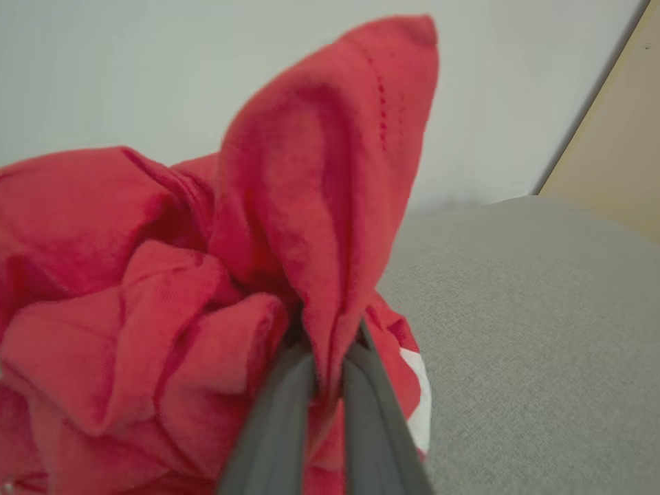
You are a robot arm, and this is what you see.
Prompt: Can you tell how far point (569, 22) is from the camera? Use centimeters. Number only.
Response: 54.3

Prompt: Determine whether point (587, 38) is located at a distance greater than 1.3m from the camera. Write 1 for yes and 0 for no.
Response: 0

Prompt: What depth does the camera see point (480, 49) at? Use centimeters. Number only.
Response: 48.0

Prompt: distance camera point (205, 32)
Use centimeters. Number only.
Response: 30.6

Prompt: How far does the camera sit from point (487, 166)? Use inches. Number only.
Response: 24.9

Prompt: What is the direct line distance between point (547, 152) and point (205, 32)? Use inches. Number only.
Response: 28.1

